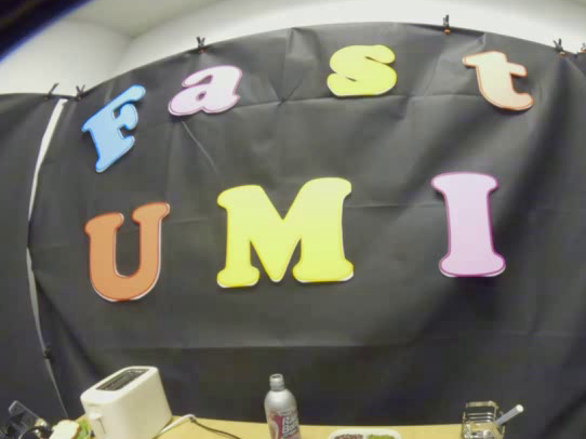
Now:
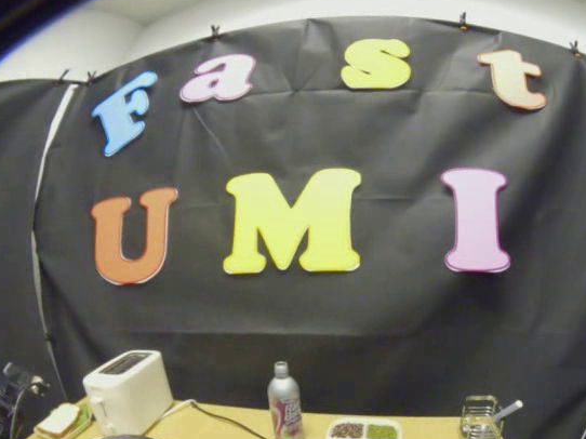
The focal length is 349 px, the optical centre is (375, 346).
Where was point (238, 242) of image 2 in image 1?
[231, 255]
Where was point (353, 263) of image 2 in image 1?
[346, 272]
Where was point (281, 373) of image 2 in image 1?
[277, 386]
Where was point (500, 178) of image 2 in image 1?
[490, 181]
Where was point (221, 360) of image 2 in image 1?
[218, 374]
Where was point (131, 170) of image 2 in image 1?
[123, 185]
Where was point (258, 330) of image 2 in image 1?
[255, 343]
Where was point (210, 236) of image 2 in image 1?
[203, 250]
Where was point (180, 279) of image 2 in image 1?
[174, 294]
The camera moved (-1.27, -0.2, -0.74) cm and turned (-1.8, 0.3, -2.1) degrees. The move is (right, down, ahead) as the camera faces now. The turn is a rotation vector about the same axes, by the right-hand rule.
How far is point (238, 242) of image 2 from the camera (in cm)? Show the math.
Match in image 1: (231, 255)
Lens distortion: too large to triangulate
Depth by eye ≈ 81.1 cm
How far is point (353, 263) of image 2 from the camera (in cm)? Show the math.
Match in image 1: (346, 272)
Lens distortion: too large to triangulate
Depth by eye ≈ 81.8 cm
